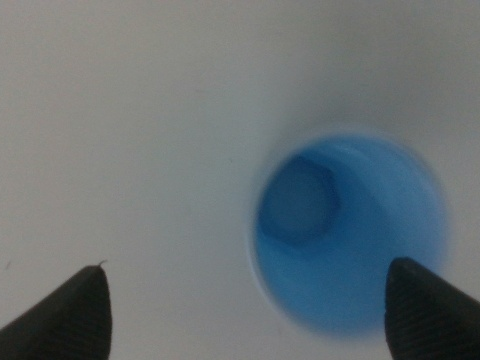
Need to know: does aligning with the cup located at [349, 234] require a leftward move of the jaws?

No.

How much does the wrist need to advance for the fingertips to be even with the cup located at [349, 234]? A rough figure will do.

10 centimetres.

